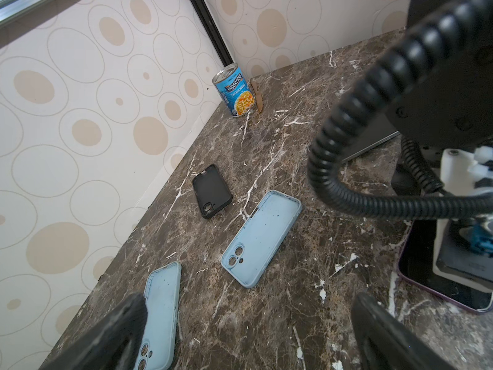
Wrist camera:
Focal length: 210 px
Operator: If the image gets a direction arrow showing which way the phone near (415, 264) must move to reach the gripper, does it point left or right?
Robot: Left.
Operator: If the camera pans right, does the phone leave the frame later or earlier than whatever is at the centre right now?
Robot: Later.
